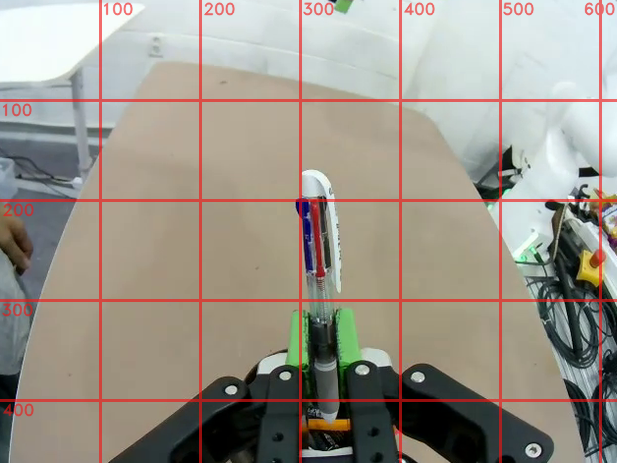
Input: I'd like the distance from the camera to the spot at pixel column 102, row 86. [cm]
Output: 142.0 cm
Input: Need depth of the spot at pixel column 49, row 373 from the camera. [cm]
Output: 20.5 cm
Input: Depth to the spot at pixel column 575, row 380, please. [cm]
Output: 47.5 cm
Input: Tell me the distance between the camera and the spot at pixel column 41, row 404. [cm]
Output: 18.7 cm
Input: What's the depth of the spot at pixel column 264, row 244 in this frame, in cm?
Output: 35.8 cm
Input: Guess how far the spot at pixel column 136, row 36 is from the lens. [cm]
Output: 128.0 cm
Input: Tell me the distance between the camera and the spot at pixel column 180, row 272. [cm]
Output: 30.5 cm
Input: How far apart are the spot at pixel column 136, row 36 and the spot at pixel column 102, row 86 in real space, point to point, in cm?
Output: 32.1 cm
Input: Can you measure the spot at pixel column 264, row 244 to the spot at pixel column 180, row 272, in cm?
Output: 9.1 cm
